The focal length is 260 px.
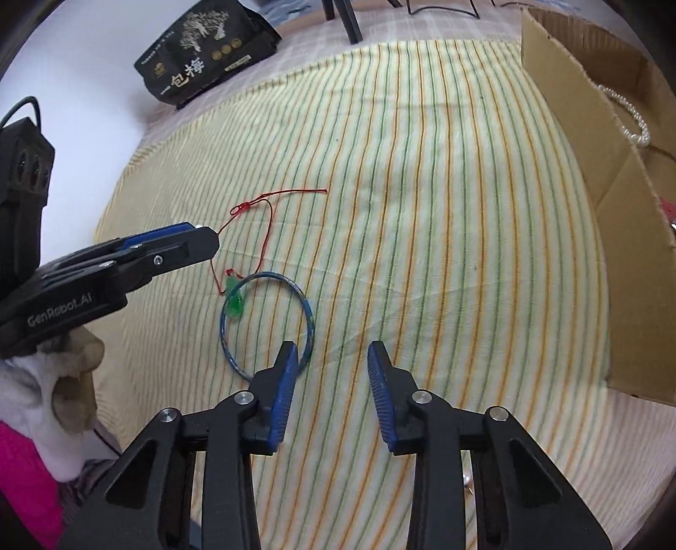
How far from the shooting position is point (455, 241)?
0.120 m

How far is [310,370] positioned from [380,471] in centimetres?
6.9

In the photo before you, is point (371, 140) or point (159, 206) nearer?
point (371, 140)

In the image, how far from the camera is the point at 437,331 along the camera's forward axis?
0.379 ft

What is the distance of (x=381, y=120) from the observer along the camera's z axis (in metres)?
0.155

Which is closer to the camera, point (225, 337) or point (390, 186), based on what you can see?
point (390, 186)

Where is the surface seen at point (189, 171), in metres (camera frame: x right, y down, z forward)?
(-0.160, -0.122, 0.240)

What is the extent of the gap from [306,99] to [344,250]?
0.513 feet

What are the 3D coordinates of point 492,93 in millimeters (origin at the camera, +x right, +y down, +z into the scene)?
(115, -136, 124)

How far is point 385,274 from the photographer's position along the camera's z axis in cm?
13.2

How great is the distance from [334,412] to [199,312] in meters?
0.128

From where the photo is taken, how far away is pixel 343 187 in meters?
0.153

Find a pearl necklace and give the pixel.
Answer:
(629, 118)

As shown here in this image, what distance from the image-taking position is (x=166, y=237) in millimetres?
115

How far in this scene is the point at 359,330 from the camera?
0.430 feet

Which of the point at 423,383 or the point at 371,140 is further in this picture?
the point at 371,140

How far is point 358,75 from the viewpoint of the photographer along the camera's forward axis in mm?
175

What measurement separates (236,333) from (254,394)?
0.093 meters
